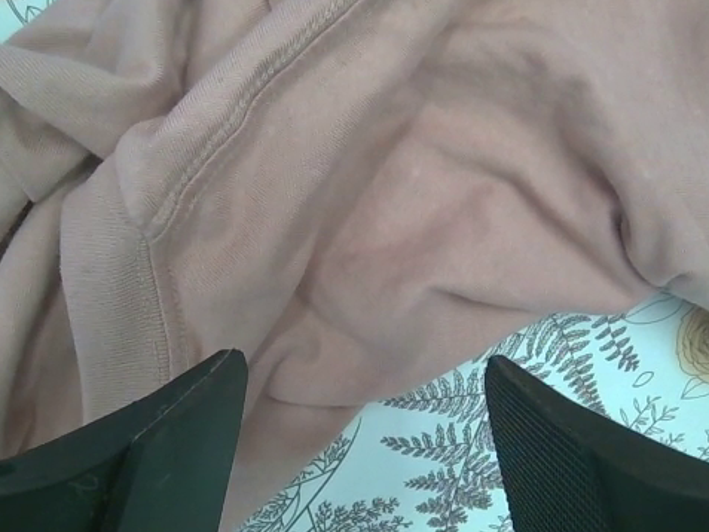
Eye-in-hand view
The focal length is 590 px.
[request] Find the depth of point column 642, row 31. (Unit: cm) Roughly is fine.
[reply] 18 cm
[request] Between point column 642, row 31 and point column 467, row 262, how far is it in cm? Roughly is fine.
[reply] 9 cm
[request] Which lies at a shorter distance from the camera: point column 104, row 440 or point column 113, row 57?
[reply] Point column 104, row 440
